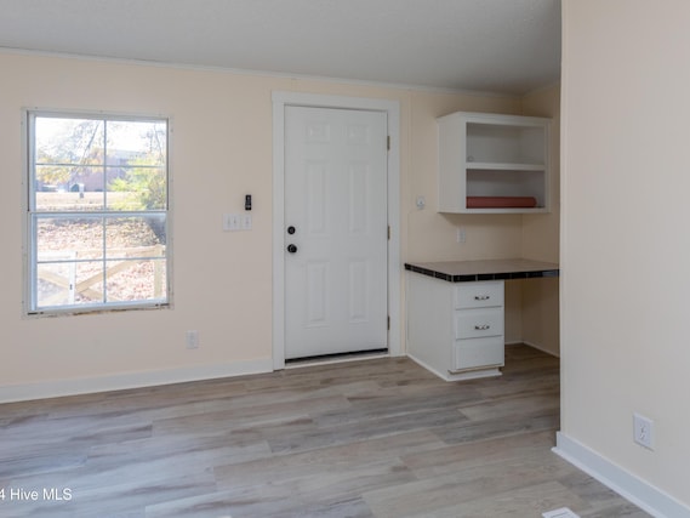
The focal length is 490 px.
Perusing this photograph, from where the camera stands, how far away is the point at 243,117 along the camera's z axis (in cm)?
349

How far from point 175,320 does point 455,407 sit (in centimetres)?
197

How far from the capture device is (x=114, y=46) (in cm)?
299

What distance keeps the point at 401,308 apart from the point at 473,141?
1.56 metres

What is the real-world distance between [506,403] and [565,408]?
0.69 m

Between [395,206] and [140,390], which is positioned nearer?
[140,390]

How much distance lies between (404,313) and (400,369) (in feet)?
1.67

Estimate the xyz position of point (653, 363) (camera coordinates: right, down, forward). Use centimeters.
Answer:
(120, 41, 189)

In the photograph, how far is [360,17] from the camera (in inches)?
101

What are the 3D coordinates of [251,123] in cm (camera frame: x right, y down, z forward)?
(-67, -97, 351)

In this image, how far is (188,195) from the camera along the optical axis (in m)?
3.39

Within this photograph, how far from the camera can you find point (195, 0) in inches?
93.1

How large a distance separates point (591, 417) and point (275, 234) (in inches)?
91.8

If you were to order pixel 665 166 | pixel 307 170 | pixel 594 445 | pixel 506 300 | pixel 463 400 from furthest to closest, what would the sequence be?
pixel 506 300
pixel 307 170
pixel 463 400
pixel 594 445
pixel 665 166

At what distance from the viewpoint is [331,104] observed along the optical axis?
3.69 meters

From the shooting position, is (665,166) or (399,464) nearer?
(665,166)

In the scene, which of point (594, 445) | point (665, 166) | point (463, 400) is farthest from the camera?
point (463, 400)

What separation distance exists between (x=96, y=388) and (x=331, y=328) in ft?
5.53

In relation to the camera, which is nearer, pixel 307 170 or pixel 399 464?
pixel 399 464

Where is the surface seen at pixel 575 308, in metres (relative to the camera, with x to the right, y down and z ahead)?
(1.07, 0.23, 2.26)

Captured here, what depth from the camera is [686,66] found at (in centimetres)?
172

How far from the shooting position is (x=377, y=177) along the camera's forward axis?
3.88 m

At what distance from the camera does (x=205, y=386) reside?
11.0ft
